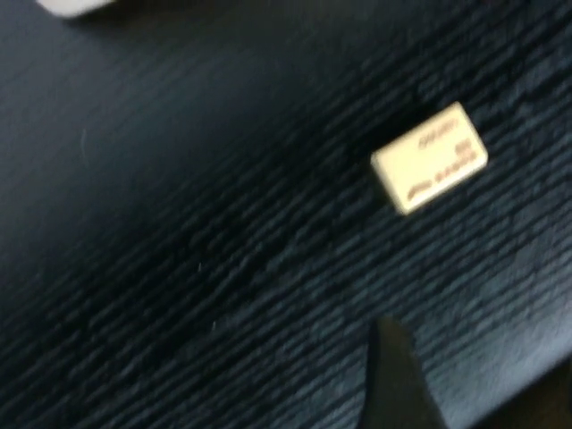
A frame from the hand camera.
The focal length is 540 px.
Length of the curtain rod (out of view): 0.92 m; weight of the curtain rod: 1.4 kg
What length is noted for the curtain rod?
The curtain rod's length is noted as 0.92 m.
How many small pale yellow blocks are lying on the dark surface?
There is one small pale yellow block.
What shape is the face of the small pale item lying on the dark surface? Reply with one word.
Rectangle
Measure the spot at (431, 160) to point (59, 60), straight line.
about 0.141 meters
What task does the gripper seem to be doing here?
Possibly reaching for a small block
